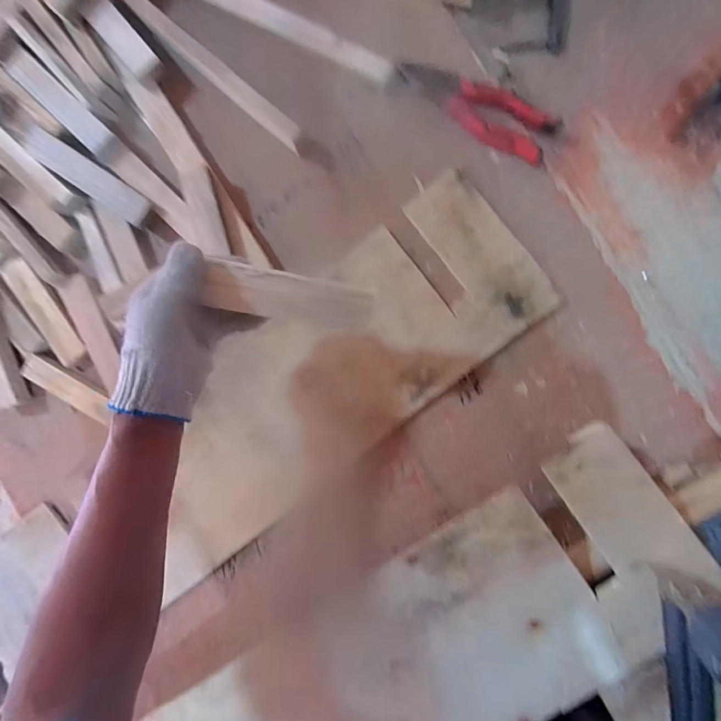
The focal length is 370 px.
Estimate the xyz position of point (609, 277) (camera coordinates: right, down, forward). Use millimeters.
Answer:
(284, -94, 420)

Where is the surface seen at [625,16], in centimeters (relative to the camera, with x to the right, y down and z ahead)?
(30.3, -39.4, 42.2)

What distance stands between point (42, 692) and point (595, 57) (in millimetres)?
777

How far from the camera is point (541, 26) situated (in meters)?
0.429

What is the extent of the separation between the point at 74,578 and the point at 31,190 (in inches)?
17.90

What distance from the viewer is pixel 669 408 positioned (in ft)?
1.361

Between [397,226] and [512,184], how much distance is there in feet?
0.464

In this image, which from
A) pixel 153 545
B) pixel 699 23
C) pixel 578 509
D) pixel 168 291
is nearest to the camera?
pixel 168 291

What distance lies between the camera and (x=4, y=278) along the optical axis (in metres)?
0.472

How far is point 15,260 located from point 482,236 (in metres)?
0.583

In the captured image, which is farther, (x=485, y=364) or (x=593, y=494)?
(x=485, y=364)

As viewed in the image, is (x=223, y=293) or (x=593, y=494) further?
(x=593, y=494)

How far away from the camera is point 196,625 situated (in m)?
0.475

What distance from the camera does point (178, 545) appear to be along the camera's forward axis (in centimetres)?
45.7

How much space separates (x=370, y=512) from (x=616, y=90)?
568 mm

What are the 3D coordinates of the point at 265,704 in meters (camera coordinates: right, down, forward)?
(-0.106, 0.385, 0.413)

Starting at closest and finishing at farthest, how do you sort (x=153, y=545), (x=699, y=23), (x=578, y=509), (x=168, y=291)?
(x=168, y=291), (x=153, y=545), (x=578, y=509), (x=699, y=23)

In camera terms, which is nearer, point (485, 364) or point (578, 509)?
point (578, 509)

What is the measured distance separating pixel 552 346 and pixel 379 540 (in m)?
0.301

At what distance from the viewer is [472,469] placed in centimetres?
42.8

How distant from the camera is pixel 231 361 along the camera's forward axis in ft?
1.499

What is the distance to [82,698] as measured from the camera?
265 mm

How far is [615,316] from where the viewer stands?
1.376ft
